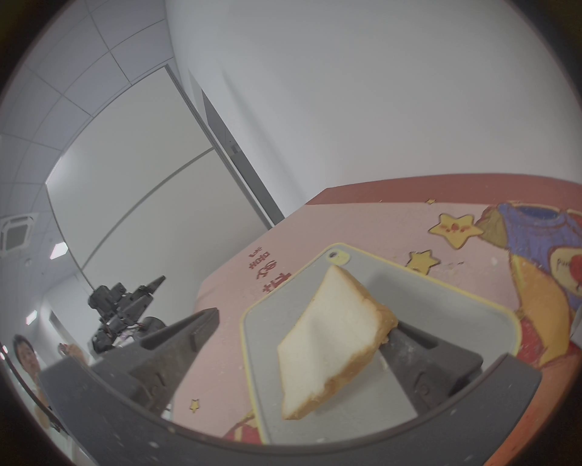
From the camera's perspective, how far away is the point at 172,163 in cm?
50.4

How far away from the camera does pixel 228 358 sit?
14.6cm

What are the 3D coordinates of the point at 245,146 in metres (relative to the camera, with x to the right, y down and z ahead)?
(-0.308, -0.584, 0.955)

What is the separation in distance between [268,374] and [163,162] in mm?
740

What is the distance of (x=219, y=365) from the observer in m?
0.139

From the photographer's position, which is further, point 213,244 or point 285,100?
point 213,244

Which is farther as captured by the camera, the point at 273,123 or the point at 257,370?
the point at 273,123

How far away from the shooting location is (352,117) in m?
0.302

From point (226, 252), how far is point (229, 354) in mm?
566

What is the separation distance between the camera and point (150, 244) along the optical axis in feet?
1.642

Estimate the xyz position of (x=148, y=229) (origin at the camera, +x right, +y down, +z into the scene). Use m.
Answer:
(-0.573, -0.013, 0.492)

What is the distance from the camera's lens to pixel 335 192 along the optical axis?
459 millimetres

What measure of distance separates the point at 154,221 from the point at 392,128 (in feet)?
2.650

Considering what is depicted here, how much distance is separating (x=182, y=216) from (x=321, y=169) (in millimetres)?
565

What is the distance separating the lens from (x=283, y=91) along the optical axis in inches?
16.97

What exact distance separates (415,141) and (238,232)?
685 mm

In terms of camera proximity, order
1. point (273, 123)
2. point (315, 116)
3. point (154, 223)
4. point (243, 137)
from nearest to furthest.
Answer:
point (315, 116) → point (154, 223) → point (273, 123) → point (243, 137)

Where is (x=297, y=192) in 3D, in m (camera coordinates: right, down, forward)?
(0.028, -0.179, 0.686)

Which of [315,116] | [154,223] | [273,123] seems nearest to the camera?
[315,116]

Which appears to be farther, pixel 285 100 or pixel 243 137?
pixel 243 137

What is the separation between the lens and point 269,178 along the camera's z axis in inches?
34.64

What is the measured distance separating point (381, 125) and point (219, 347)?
1.568ft

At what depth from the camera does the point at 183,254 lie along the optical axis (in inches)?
22.69
